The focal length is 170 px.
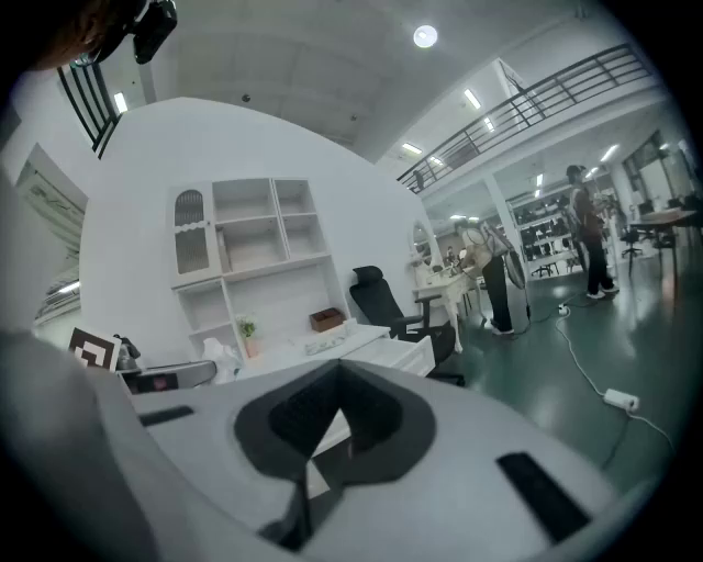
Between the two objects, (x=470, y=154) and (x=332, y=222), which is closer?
(x=332, y=222)

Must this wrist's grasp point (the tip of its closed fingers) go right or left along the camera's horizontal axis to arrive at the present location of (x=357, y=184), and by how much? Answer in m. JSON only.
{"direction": "right", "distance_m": 0.119}

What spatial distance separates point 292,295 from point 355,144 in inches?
219.38

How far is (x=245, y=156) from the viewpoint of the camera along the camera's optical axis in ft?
3.603

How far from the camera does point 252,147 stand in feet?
3.739

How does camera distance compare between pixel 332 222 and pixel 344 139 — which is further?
pixel 344 139

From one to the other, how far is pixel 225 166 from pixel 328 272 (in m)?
1.225

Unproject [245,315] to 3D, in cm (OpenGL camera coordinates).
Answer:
(-58.3, -20.4, -85.4)

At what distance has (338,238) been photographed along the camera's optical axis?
1427 millimetres

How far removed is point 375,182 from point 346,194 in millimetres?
570

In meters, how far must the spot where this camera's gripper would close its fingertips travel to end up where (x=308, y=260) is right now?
1.046

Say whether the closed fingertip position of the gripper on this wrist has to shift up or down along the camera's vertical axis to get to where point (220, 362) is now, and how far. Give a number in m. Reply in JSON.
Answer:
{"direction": "down", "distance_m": 0.058}

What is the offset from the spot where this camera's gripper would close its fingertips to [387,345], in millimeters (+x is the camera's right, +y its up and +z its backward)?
(208, -278, -690)

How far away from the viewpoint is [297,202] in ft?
4.283

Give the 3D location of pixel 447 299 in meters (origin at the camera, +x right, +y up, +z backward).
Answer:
(1.001, -0.191, -1.507)

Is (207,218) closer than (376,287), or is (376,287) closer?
(207,218)

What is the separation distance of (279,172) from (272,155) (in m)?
0.229

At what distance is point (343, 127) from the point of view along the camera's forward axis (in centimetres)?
378.9

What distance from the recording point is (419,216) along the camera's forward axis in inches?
88.32

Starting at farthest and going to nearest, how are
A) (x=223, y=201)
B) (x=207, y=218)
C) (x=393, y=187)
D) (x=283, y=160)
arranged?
1. (x=393, y=187)
2. (x=283, y=160)
3. (x=223, y=201)
4. (x=207, y=218)

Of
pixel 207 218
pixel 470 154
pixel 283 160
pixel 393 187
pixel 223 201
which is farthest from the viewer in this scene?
pixel 470 154

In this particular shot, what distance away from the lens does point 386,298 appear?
1.473 metres

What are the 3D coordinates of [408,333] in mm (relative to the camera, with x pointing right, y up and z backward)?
(535, -470, -1381)

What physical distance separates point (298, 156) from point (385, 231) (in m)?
1.188

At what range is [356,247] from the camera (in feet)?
4.959

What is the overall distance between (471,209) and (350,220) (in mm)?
4351

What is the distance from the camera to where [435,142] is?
147.65 inches
